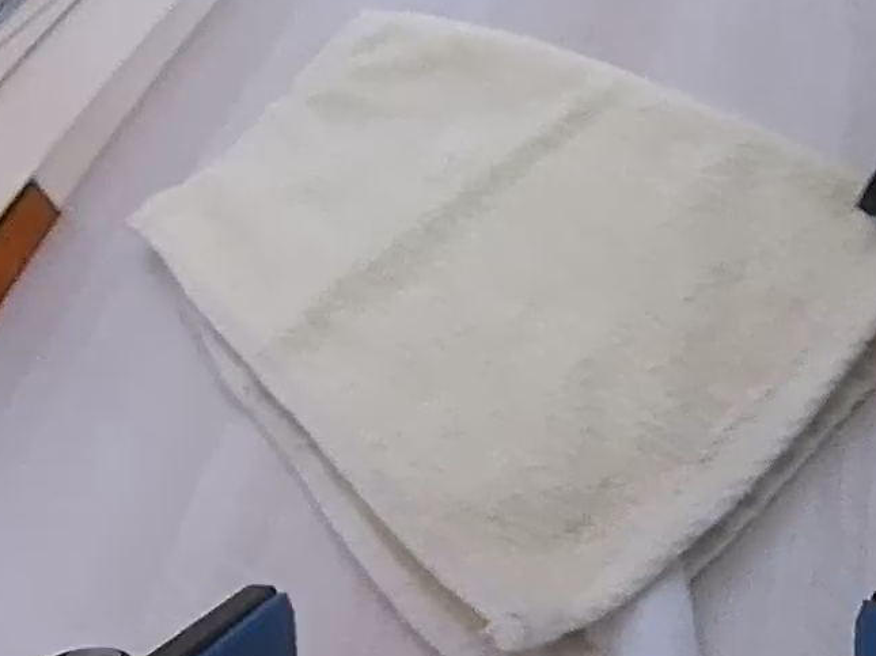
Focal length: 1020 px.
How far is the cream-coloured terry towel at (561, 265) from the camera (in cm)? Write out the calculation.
Physical size ≈ 15.6 cm
Opposite edges: (308, 488), (729, 118)
Apparent size = √((729 − 308)² + (488 − 118)²) = 560 px
Depth = focal length × physical size ÷ apparent size = 1020 × 15.6 ÷ 560 = 28.4 cm
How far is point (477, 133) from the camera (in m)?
0.329
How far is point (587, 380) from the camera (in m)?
0.239
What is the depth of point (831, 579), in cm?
18.4
